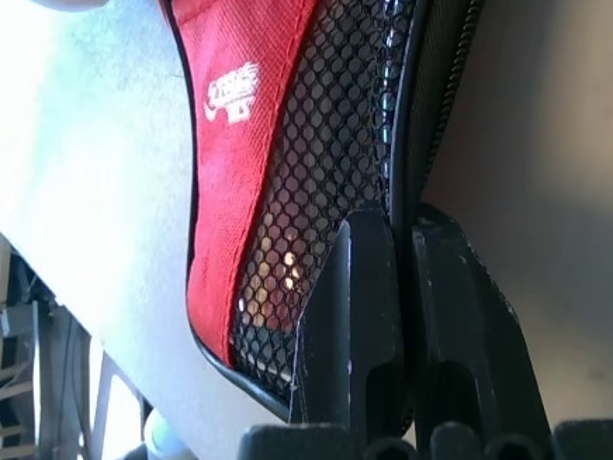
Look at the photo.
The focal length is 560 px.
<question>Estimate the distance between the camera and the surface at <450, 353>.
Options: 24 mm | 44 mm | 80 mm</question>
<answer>80 mm</answer>
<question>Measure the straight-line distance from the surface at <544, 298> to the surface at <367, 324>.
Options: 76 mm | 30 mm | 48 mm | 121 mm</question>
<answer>76 mm</answer>
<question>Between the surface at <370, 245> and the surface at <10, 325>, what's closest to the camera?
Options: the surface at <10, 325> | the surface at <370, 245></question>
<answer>the surface at <370, 245></answer>
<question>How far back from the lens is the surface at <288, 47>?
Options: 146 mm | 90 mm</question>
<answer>146 mm</answer>
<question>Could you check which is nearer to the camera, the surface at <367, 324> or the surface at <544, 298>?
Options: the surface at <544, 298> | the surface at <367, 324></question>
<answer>the surface at <367, 324></answer>
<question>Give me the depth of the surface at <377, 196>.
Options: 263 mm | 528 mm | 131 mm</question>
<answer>131 mm</answer>
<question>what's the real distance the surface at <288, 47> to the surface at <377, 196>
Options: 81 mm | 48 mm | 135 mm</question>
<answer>48 mm</answer>
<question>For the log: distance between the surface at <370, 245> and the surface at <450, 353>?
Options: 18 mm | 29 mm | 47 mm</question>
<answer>29 mm</answer>
